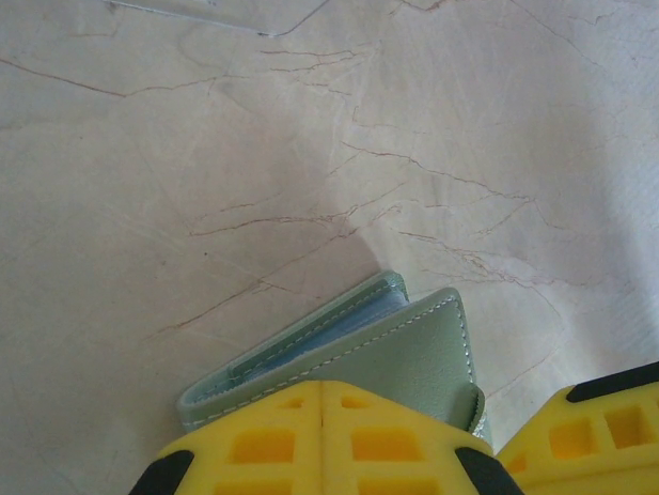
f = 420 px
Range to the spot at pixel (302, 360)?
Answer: Measured from the camera, the spot at pixel (302, 360) is 9.3 cm away.
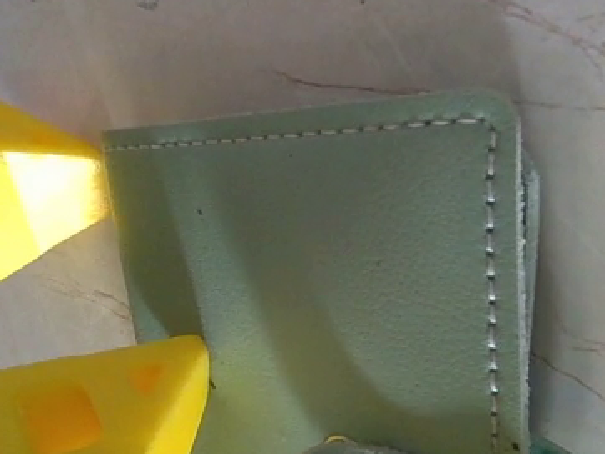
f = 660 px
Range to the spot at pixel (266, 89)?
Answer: Measured from the camera, the spot at pixel (266, 89) is 11.0 cm away.
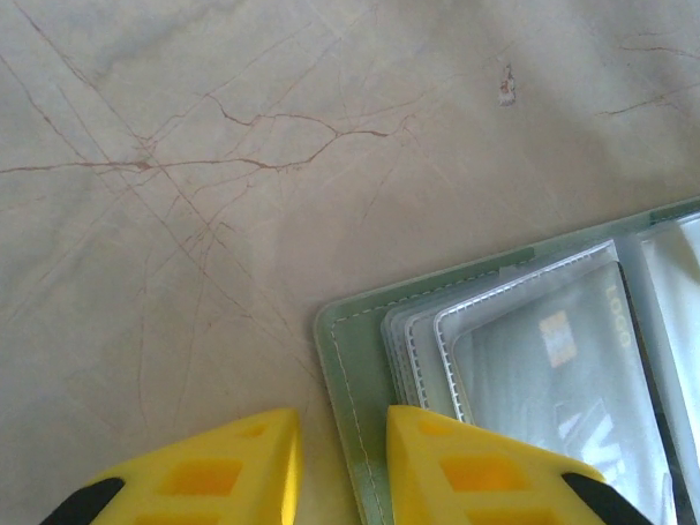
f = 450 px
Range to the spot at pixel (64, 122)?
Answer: Measured from the camera, the spot at pixel (64, 122) is 8.0 cm away.
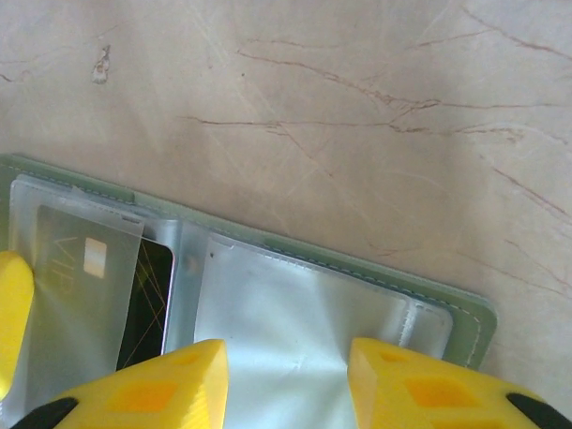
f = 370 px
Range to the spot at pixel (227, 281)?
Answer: Measured from the camera, the spot at pixel (227, 281) is 10.1 cm away.
